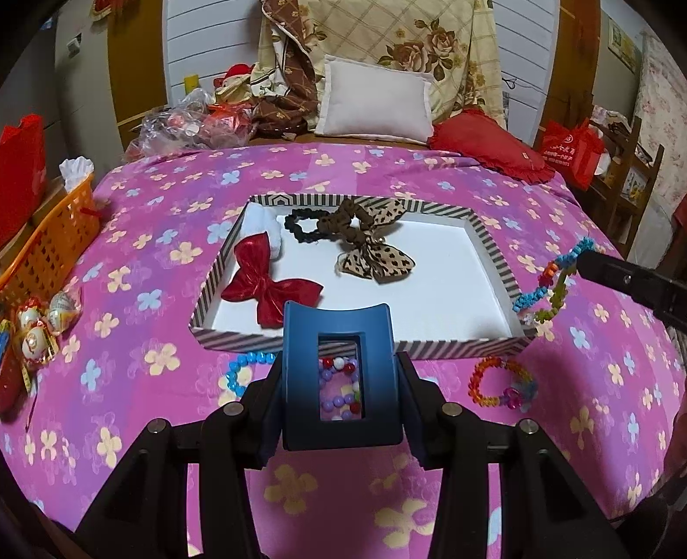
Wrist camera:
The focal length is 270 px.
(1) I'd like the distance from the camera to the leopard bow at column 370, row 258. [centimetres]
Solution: about 29.8 centimetres
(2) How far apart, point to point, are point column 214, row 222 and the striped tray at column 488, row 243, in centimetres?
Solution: about 39.4 centimetres
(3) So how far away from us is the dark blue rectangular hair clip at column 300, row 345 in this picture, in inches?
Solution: about 4.2 inches
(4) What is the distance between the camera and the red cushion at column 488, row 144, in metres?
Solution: about 0.637 metres
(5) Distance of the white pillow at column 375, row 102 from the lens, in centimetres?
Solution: about 75.7 centimetres
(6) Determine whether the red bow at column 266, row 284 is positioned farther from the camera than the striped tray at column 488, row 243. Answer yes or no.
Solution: no
